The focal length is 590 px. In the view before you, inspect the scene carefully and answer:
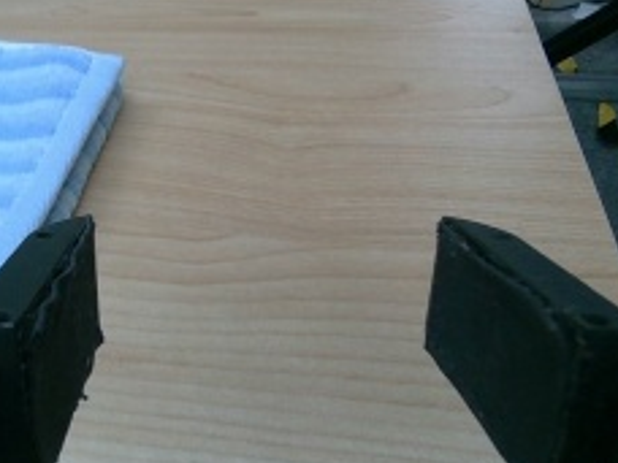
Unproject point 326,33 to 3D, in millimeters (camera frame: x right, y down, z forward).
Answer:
(8, -97, 291)

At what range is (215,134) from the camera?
0.782 ft

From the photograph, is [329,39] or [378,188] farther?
[329,39]

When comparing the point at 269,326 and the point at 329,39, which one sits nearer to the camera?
the point at 269,326

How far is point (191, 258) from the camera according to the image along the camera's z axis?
196mm

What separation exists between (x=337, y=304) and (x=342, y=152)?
2.78 inches

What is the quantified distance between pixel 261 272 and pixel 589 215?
0.115 m

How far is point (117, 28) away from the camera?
0.290 meters

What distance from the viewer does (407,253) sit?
204 millimetres

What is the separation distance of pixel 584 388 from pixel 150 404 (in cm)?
12.1

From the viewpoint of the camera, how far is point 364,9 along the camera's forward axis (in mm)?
307

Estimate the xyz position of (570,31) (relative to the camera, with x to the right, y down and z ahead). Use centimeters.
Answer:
(48.6, -38.0, 119.3)

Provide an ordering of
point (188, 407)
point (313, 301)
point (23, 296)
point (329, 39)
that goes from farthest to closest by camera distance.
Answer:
point (329, 39), point (313, 301), point (188, 407), point (23, 296)

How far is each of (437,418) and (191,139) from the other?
0.455 feet

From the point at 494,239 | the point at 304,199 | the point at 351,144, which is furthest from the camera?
the point at 351,144

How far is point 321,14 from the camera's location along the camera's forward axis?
304 mm

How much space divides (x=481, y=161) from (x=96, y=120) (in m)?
0.146

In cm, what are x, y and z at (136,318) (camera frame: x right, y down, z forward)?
(-5.4, 2.7, 17.9)

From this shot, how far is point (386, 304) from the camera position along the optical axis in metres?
0.190

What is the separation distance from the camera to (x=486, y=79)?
0.270 meters

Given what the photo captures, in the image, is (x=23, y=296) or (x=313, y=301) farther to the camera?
(x=313, y=301)

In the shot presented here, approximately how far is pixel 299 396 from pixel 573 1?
1.598m

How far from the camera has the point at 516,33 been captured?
11.67 inches
